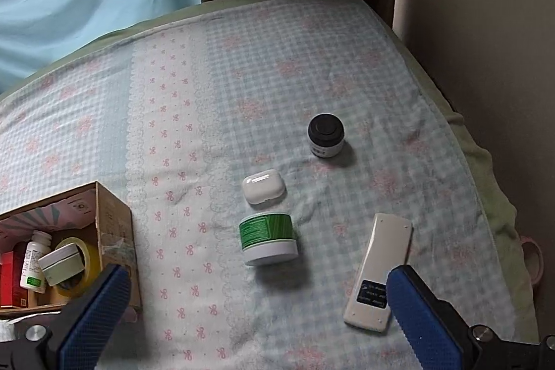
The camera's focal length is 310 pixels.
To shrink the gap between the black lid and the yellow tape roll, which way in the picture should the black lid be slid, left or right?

Left.

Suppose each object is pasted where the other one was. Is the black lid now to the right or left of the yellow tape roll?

Left.

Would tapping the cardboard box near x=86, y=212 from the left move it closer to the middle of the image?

Yes.

